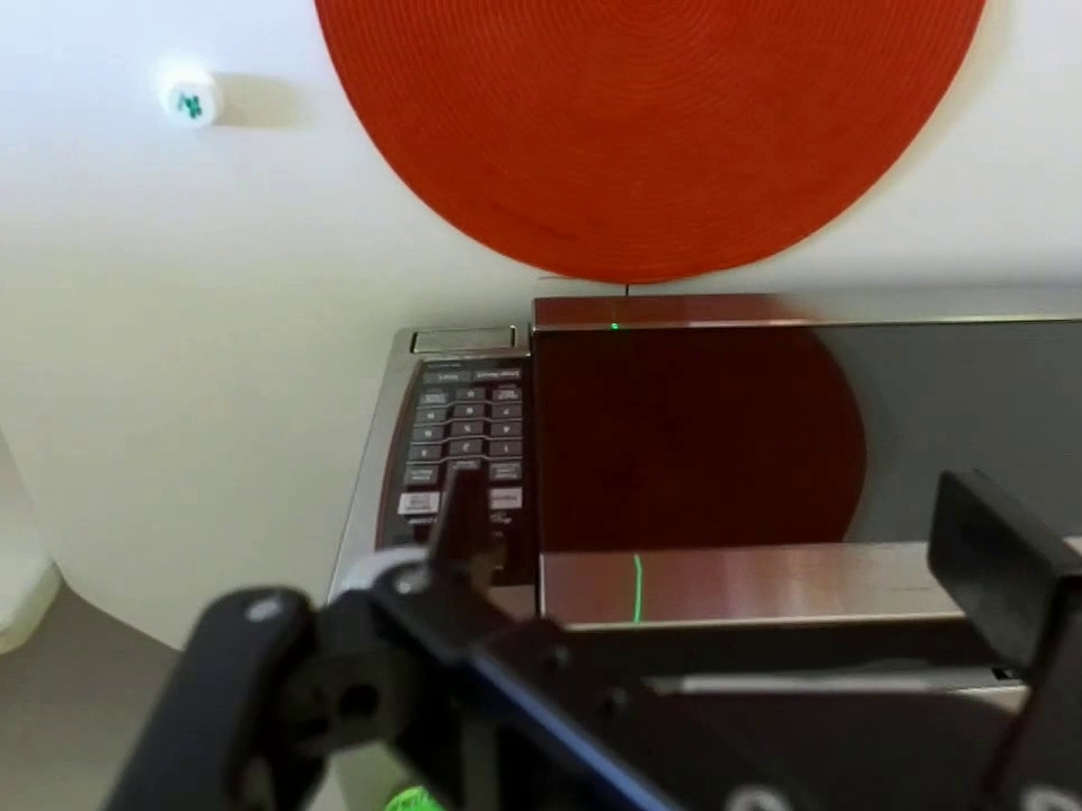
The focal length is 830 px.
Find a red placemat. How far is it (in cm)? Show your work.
Position in the image: (635, 136)
Edges: (374, 141), (910, 141)
Apparent size = 910 - 374 = 536 px
Physical size ≈ 32.0 cm
Depth = focal length · physical size / apparent size = 830 · 32.0 / 536 = 49.6 cm
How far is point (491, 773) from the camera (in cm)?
9.9
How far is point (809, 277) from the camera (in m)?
0.56
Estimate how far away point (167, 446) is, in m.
0.62
